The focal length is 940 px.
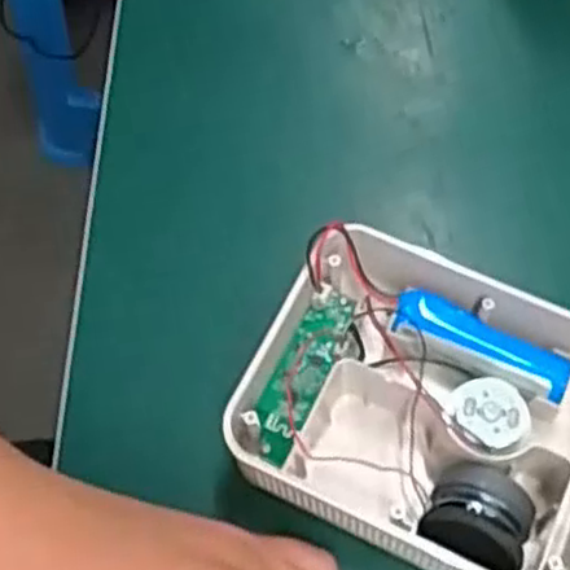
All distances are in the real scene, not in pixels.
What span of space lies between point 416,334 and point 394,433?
1.55 inches

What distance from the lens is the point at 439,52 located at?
1.454 feet

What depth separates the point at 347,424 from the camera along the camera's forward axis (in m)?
0.364

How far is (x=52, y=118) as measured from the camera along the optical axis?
1.185 meters

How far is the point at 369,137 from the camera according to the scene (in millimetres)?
433

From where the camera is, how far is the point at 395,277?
360 millimetres

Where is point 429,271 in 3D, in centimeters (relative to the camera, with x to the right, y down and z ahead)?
(5.5, -0.6, 35.4)

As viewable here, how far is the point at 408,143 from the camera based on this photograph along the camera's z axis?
42.8 centimetres

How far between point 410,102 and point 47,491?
234 millimetres

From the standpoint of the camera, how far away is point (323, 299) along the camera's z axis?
367 millimetres

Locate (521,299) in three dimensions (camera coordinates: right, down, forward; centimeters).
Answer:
(8.8, 0.5, 34.4)

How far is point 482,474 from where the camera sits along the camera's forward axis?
12.64 inches

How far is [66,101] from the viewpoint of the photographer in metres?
1.154

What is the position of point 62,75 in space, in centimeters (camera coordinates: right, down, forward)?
(-25.8, -24.5, 109.2)
